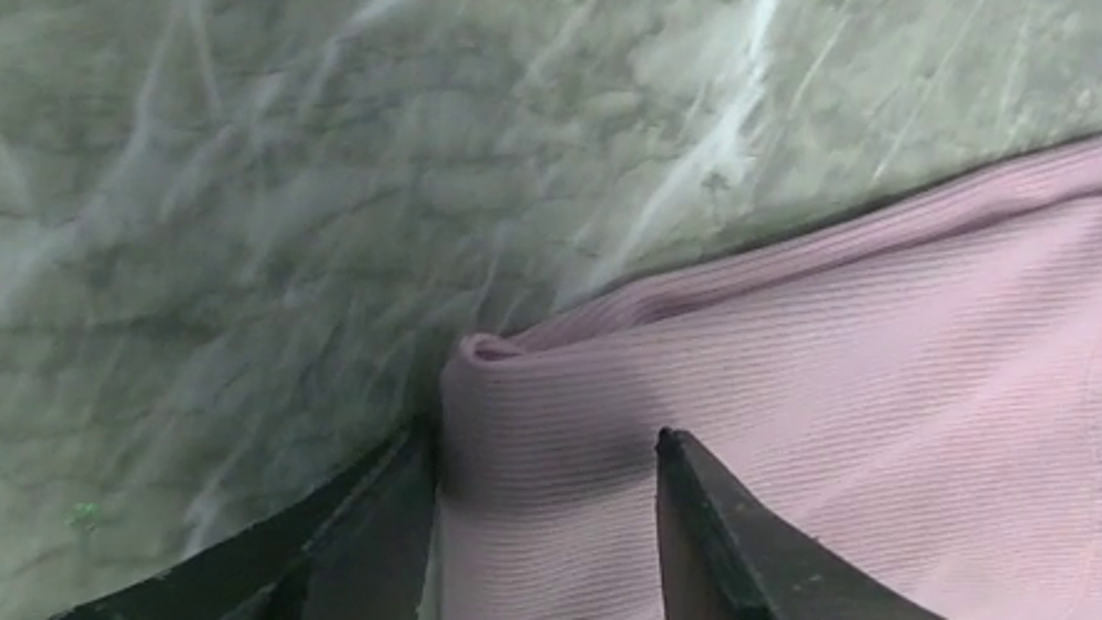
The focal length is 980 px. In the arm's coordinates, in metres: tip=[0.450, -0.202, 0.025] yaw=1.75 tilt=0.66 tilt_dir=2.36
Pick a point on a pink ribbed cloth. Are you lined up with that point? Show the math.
Pink ribbed cloth: pixel (1026, 387)
Where the gripper would land if it went straight down: (533, 439)
Error right in the picture ≈ 0.120 m
Error up in the picture ≈ -0.028 m, ignoring height (the point only appears above the landing spot because of the viewpoint)
Picture right, in the arm's axes = (cos(yaw), sin(yaw)) = (cos(1.75), sin(1.75)) = (-0.178, 0.984)
Picture up, in the arm's axes = (-sin(yaw), cos(yaw)) = (-0.984, -0.178)
Move = error right * picture right + error up * picture up = 0.120 * (-0.178, 0.984) + (-0.028) * (-0.984, -0.178) = (0.006, 0.123) m
Target = tip + move = (0.450, -0.202) + (0.006, 0.123) = (0.456, -0.079) m
Length of the move = sqrt(0.006^2 + 0.123^2) = 0.123 m
Lined up (within 0.02 m)? 0.123 >= 0.02, so no
